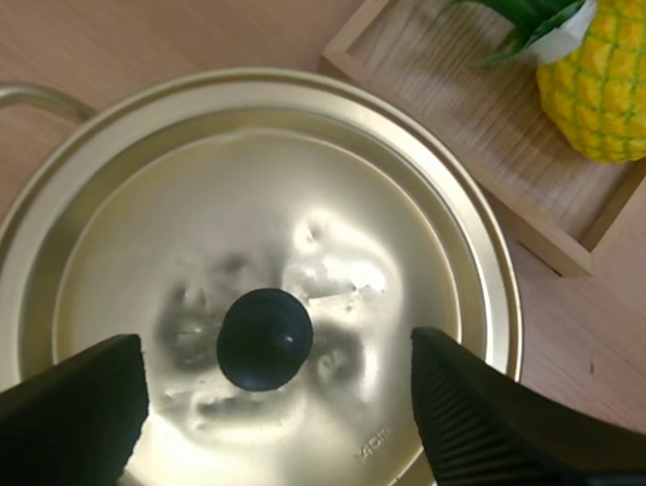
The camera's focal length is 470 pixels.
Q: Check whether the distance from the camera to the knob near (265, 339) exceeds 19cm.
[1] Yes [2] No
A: [2] No
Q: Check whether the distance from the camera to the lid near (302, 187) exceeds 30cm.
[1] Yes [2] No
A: [2] No
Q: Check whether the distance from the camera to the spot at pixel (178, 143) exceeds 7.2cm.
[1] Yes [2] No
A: [1] Yes
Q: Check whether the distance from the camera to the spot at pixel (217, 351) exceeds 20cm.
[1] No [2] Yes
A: [1] No
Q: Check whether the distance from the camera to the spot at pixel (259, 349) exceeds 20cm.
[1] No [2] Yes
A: [1] No
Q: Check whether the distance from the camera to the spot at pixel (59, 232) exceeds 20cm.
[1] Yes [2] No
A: [2] No
